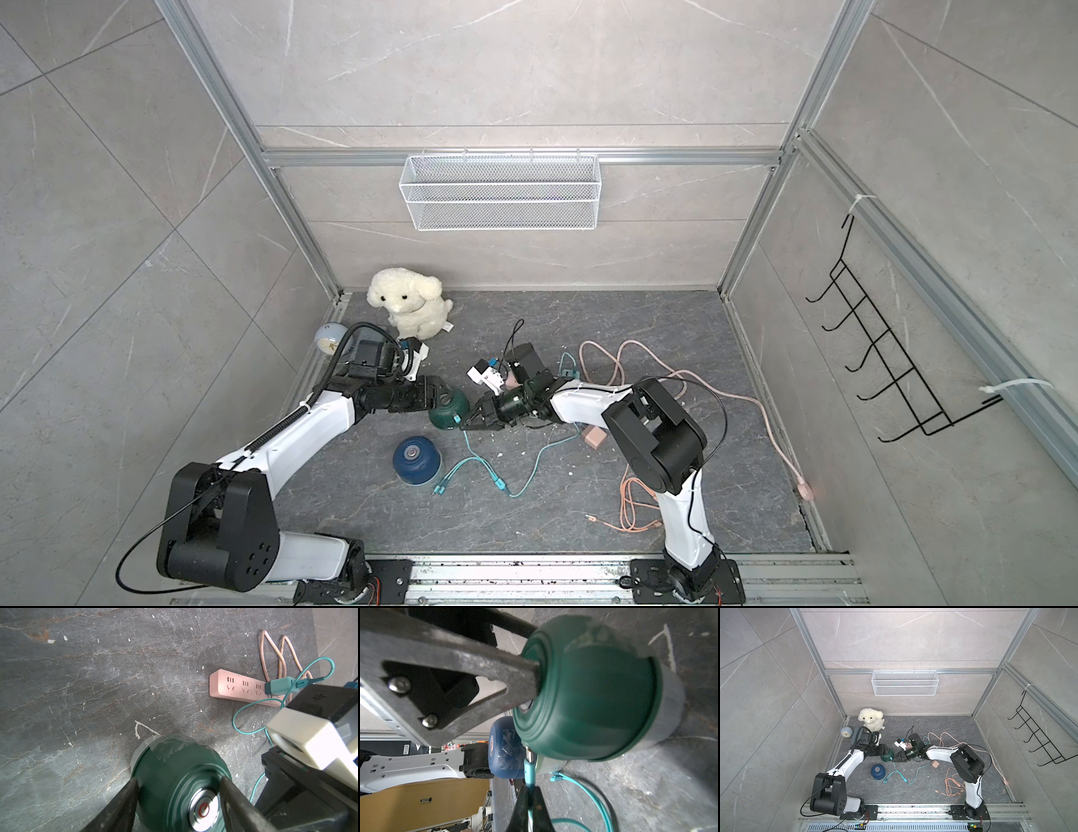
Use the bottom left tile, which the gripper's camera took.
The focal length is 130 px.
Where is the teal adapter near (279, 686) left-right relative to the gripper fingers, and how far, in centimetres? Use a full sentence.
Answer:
Relative to the jaws, the side-to-side position of the teal adapter near (279, 686) is 20.4 centimetres to the right.
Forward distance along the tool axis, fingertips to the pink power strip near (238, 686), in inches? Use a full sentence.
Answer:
The approach-axis offset between the TCP and the pink power strip near (238, 686) is 6.9 inches.
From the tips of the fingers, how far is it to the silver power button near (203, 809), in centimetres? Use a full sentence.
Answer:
The gap from the gripper tips to the silver power button near (203, 809) is around 2.2 centimetres.
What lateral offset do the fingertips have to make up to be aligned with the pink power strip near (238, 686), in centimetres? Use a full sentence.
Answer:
To line the gripper up with the pink power strip near (238, 686), it needs to move 11.5 centimetres to the right.
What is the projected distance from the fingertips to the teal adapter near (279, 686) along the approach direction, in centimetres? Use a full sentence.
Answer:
The approach-axis offset between the TCP and the teal adapter near (279, 686) is 18.9 centimetres.
